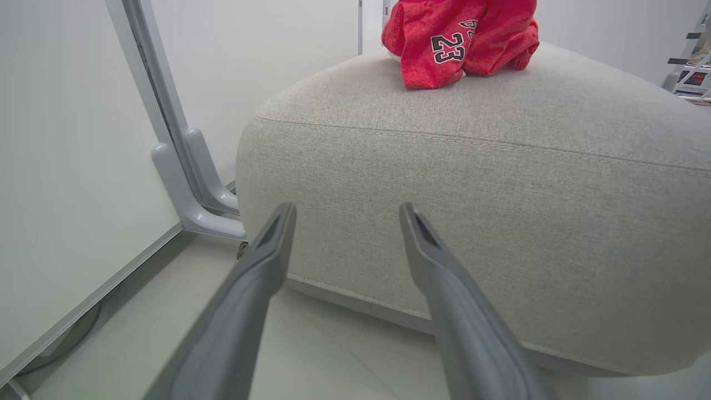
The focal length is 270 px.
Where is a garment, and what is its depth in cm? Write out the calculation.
Location: (452, 36)
Endpoints: (383, 44), (538, 44)
Size in pixels = 538 - 383 = 155 px
True size ~ 17.3 cm
Depth = focal length * true size / size in pixels = 270 * 17.3 / 155 = 30.1 cm
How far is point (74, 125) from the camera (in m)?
0.36
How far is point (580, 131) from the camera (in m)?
0.22
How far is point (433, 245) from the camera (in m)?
0.08
